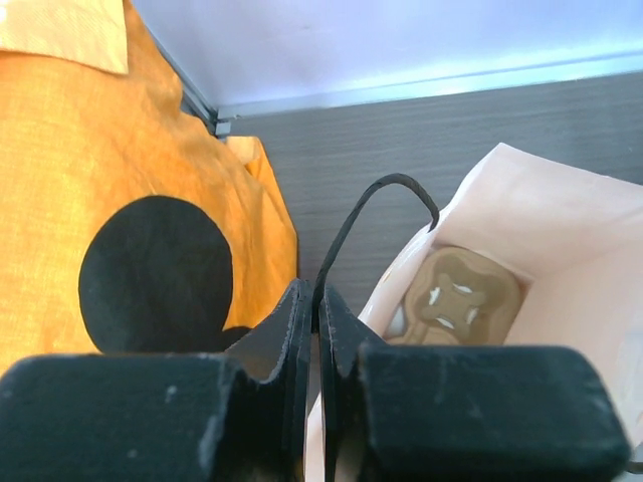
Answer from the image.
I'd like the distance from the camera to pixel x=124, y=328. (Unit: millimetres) Roughly 263 mm from the viewpoint.
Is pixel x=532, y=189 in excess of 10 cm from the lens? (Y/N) Y
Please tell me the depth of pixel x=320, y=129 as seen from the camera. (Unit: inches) It's 22.7 in away.
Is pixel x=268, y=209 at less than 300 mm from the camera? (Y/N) N
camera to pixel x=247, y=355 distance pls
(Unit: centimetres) The camera is 7.9 cm from pixel x=247, y=355.
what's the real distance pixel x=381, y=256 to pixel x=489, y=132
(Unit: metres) Around 0.218 m, point to point.
